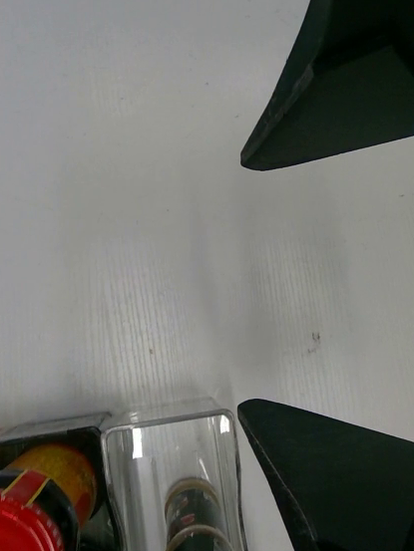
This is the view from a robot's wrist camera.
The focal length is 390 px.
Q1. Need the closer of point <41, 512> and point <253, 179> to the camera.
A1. point <41, 512>

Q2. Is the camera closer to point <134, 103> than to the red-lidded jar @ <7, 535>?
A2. no

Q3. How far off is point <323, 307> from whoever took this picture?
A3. 31.2 centimeters

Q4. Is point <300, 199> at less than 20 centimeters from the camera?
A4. no

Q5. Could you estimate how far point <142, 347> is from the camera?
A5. 29.9 centimeters

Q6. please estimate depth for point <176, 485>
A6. 28.4 centimeters

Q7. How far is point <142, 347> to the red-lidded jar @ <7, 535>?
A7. 15.7 centimeters

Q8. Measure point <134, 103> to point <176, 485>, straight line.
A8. 30.4 centimeters

